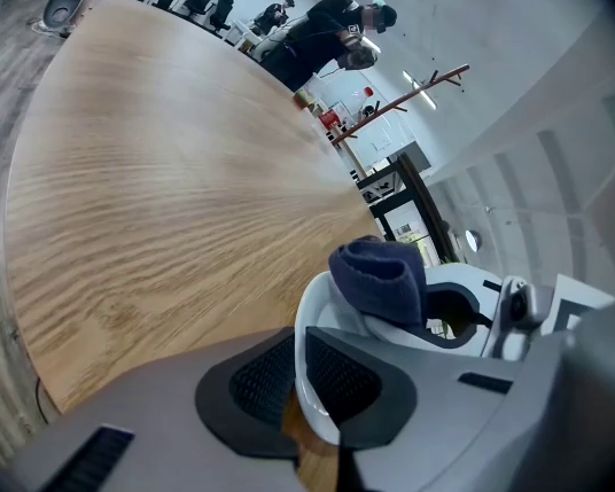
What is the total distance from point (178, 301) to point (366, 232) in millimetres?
433

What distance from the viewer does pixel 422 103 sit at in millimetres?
3315

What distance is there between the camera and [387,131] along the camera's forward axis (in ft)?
12.962

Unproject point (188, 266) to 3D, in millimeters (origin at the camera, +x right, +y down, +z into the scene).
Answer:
(-61, 11, 78)

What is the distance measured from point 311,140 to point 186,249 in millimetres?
423

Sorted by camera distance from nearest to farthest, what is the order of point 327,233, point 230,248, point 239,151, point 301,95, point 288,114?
point 230,248 → point 239,151 → point 327,233 → point 288,114 → point 301,95

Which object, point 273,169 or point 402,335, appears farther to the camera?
point 273,169

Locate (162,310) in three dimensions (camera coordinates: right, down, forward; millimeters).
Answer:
(-63, 28, 60)

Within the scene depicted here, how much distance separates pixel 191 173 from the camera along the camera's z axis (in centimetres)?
9.7

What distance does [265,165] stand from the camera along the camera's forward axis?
0.177 meters

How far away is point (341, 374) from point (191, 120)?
0.207 metres

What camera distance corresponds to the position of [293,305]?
0.132 meters

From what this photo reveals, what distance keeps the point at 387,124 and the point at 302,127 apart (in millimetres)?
5072

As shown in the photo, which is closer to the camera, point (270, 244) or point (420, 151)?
point (270, 244)

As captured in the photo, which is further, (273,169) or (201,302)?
(273,169)

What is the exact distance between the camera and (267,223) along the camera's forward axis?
0.143 meters

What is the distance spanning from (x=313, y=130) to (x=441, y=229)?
2.182 ft

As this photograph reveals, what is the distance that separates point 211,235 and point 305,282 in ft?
0.290

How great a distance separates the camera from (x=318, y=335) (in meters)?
0.096

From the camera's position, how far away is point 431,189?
421.0 centimetres

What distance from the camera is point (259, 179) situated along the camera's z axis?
15.8 centimetres

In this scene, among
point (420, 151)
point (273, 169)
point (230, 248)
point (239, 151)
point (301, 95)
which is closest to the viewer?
point (230, 248)

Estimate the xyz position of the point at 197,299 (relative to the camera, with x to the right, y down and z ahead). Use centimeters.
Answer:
(-5.4, 2.7, 7.5)
